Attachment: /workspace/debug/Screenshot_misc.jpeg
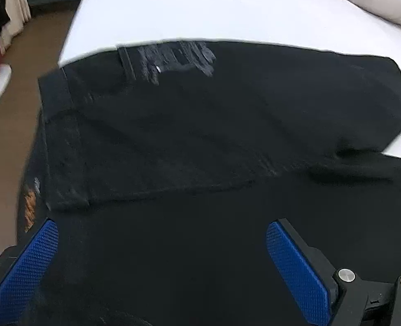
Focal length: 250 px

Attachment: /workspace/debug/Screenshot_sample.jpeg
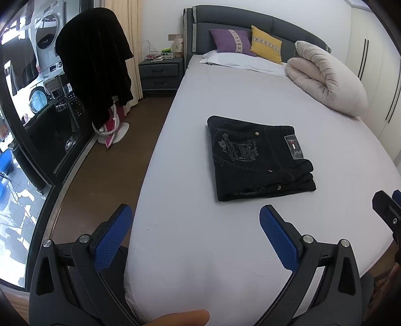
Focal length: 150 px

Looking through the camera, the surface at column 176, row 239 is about 23.3 centimeters away.
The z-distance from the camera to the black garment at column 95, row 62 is 70.8 centimeters.
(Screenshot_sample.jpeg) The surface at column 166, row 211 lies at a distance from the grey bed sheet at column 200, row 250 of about 9.3 centimeters.
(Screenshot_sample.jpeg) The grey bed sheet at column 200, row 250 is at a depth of 22.2 centimeters.
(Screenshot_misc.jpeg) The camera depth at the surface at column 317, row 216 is 24.5 centimeters.
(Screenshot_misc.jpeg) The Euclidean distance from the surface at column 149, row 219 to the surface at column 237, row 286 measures 9.6 centimeters.
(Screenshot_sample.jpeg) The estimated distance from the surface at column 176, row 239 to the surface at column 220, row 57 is 129.1 centimeters.
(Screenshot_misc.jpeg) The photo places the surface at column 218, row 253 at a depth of 20.9 centimeters.
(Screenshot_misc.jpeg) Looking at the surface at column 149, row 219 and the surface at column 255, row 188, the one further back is the surface at column 255, row 188.
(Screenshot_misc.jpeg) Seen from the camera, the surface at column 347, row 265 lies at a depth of 21.8 centimeters.
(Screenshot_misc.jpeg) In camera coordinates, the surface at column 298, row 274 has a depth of 8.7 centimeters.
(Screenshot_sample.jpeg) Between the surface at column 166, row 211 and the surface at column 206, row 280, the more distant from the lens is the surface at column 166, row 211.
